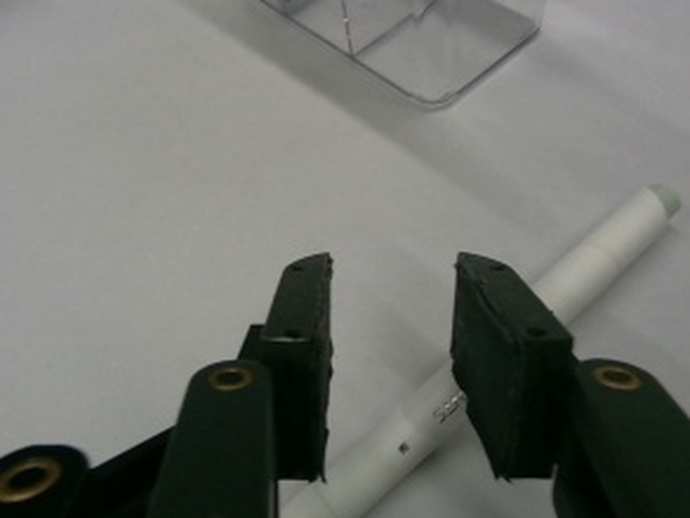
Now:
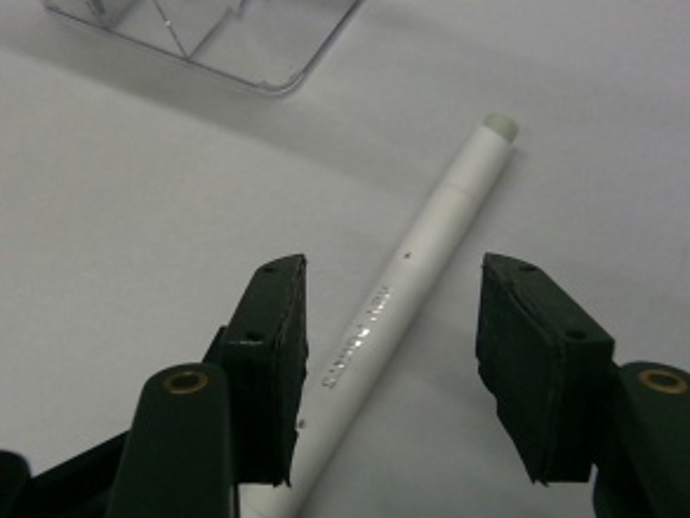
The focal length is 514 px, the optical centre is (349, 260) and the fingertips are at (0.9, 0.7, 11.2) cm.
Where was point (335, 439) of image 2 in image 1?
[418, 458]
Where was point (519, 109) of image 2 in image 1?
[673, 181]
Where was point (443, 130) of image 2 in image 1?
[592, 184]
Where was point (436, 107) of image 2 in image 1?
[588, 159]
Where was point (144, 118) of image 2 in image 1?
[299, 101]
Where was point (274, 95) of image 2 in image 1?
[424, 107]
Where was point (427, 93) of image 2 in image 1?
[580, 142]
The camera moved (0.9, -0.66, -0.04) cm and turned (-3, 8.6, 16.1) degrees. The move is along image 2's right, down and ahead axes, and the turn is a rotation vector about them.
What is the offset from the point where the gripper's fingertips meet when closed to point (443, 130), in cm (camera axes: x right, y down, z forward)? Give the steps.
In image 1: (592, 184)
Lens distortion: small
Without the rotation = (592, 184) rotated by (3, -8.6, -16.1) degrees = (474, 110)
Shift in x = 474 − 443 = 31 px
Pixels from centre = 474 − 349 = 125 px
Depth = (focal length × move right − pixels from centre × move ahead) / shift = (514 × 0.9 − 125 × (-0.04)) / 31 = (462.6 − (-5)) / 31 = 467.6 / 31 = 15.1 cm
Right of the camera = (x − centre x) × depth / focal length = (443 − 349) × 15.1 / 514 = 2.8 cm
Down from the camera = (y − centre y) × depth / focal length = (130 − 260) × 15.1 / 514 = -3.8 cm
Offset = (right, down, depth) − fingertips = (2.8, -3.8, 15.1) − (0.9, 0.7, 11.2) = (1.9, -4.5, 3.9) cm
Between the fingers? no
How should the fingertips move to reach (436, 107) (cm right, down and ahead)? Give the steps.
In image 1: (588, 159)
Lens distortion: small
Without the rotation = (588, 159) rotated by (3, -8.6, -16.1) degrees = (464, 87)
Shift in x = 464 − 436 = 28 px
Pixels from centre = 464 − 349 = 115 px
Depth = (focal length × move right − pixels from centre × move ahead) / shift = (514 × 0.9 − 115 × (-0.04)) / 28 = (462.6 − (-4.6)) / 28 = 467.2 / 28 = 16.7 cm
Right of the camera = (x − centre x) × depth / focal length = (436 − 349) × 16.7 / 514 = 2.8 cm
Down from the camera = (y − centre y) × depth / focal length = (107 − 260) × 16.7 / 514 = -5.0 cm
Offset = (right, down, depth) − fingertips = (2.8, -5.0, 16.7) − (0.9, 0.7, 11.2) = (1.9, -5.7, 5.5) cm
Between the fingers? no
